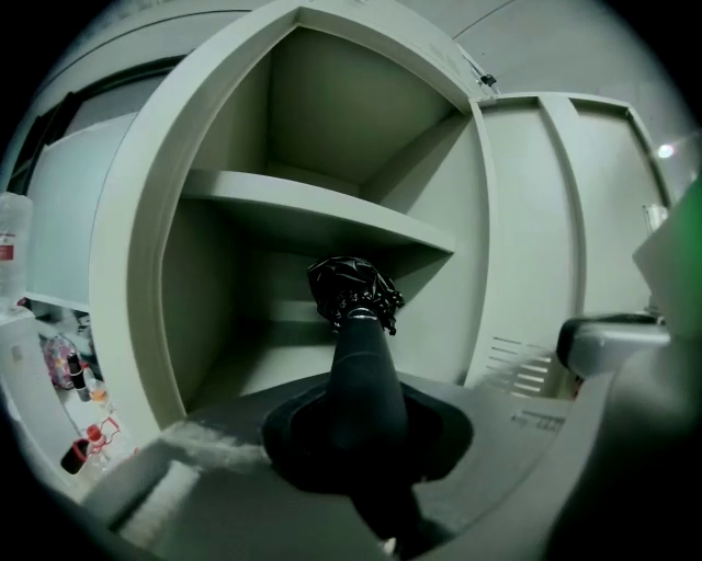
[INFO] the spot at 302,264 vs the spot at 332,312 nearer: spot at 332,312
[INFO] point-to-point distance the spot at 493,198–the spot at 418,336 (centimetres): 20
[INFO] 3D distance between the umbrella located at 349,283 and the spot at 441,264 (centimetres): 14
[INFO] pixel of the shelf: 317,214
